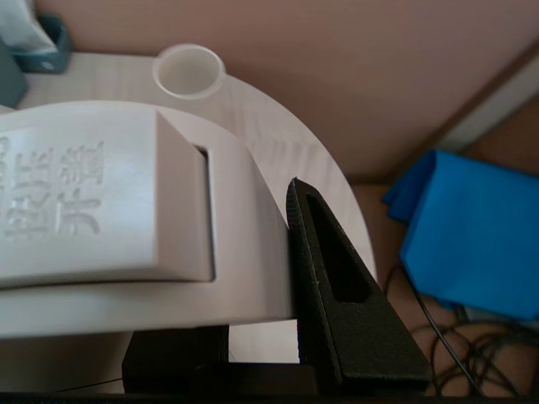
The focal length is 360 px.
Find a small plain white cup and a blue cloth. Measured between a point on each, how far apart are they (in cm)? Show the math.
Small plain white cup: pixel (187, 69), depth ≈ 40.8 cm
Blue cloth: pixel (492, 248), depth ≈ 60.6 cm
Offset in the image plane ≈ 54.3 cm
Depth offset = 60.6 - 40.8 = 19.8 cm
Distance = √(offset in the image plane² + depth offset²) = √(54.3² + 19.8²) = 57.8 cm
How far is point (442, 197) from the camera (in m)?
0.587
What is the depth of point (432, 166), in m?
0.603
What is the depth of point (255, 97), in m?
0.496
